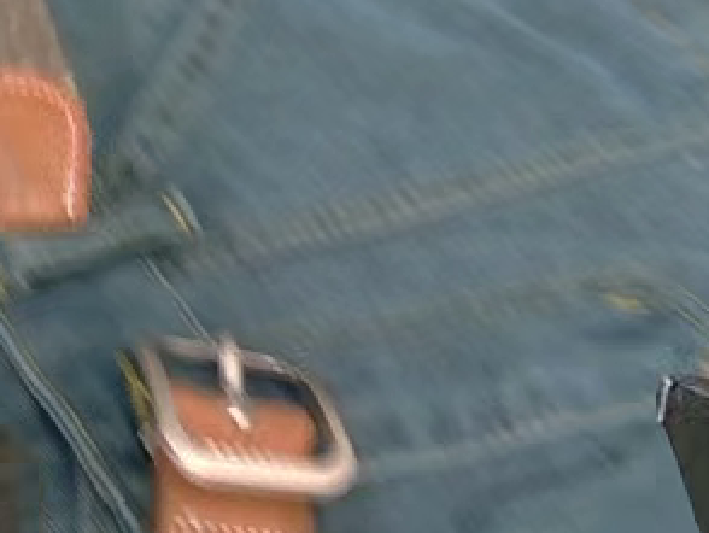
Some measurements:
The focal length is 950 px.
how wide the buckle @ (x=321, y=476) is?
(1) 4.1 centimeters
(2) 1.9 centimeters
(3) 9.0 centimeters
1
